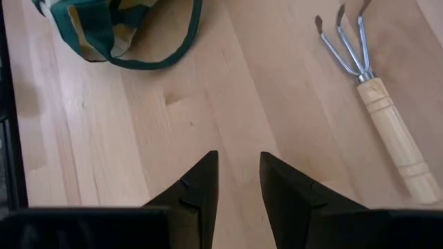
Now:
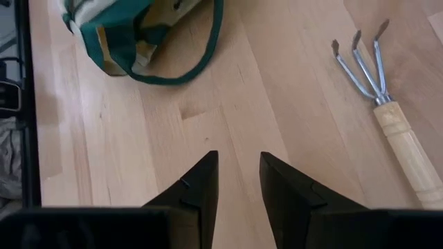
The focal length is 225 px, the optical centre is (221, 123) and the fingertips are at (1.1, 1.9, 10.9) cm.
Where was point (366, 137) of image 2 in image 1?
[349, 115]
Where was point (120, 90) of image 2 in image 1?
[101, 76]
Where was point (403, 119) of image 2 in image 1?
[385, 95]
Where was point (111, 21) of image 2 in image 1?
[84, 1]
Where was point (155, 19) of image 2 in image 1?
[133, 1]
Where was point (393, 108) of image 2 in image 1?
[376, 85]
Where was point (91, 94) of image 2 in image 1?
[71, 82]
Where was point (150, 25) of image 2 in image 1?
[128, 7]
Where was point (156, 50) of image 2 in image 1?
[136, 33]
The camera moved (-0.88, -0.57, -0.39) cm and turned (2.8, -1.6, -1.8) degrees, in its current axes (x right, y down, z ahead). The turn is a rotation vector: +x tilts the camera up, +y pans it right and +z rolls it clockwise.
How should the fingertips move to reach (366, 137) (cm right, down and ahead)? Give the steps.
In image 1: (349, 115)
Lens distortion: small
With the camera's turn undone = (349, 115) rotated by (-2.8, 1.6, 1.8) degrees = (357, 130)
Parallax in x = 357 − 366 = -9 px, too small to triangulate
Estimated depth ≈ 18.1 cm
Right of the camera = (x − centre x) × depth ÷ focal length = (366 − 221) × 18.1 ÷ 225 = 11.7 cm
Down from the camera = (y − centre y) × depth ÷ focal length = (137 − 123) × 18.1 ÷ 225 = 1.1 cm
From the fingertips = (right, down, depth) − fingertips = (11.7, 1.1, 18.1) − (1.1, 1.9, 10.9) = (10.6, -0.8, 7.2) cm
If I closed now, would that point be between the fingertips? no
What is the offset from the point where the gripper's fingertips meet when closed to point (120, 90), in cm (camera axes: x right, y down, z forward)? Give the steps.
In image 1: (101, 76)
Lens distortion: small
With the camera's turn undone = (101, 76) rotated by (-2.8, 1.6, 1.8) degrees = (111, 84)
Parallax in x = 111 − 120 = -9 px, too small to triangulate
Estimated depth ≈ 27.9 cm
Right of the camera = (x − centre x) × depth ÷ focal length = (120 − 221) × 27.9 ÷ 225 = -12.5 cm
Down from the camera = (y − centre y) × depth ÷ focal length = (90 − 123) × 27.9 ÷ 225 = -4.1 cm
From the fingertips = (right, down, depth) − fingertips = (-12.5, -4.1, 27.9) − (1.1, 1.9, 10.9) = (-13.6, -6.0, 17.0) cm
If I closed now, would that point be between the fingertips? no
